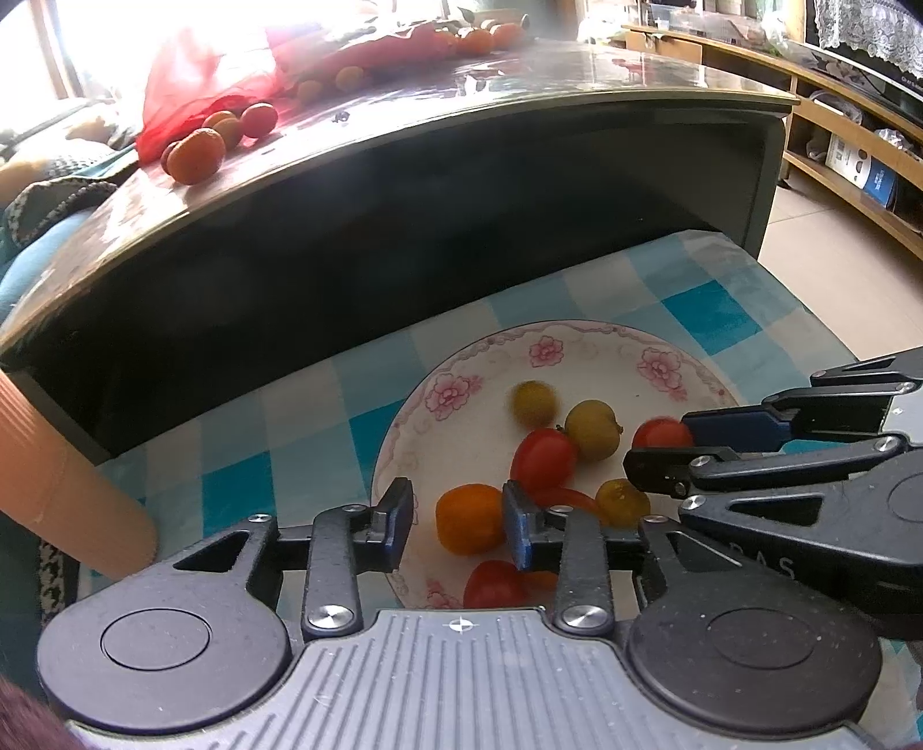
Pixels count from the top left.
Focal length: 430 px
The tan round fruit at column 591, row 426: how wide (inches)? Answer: Approximately 0.9 inches.
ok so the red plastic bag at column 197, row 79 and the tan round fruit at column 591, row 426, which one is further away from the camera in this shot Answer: That's the red plastic bag.
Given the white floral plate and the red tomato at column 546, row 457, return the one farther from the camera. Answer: The white floral plate lies farther out.
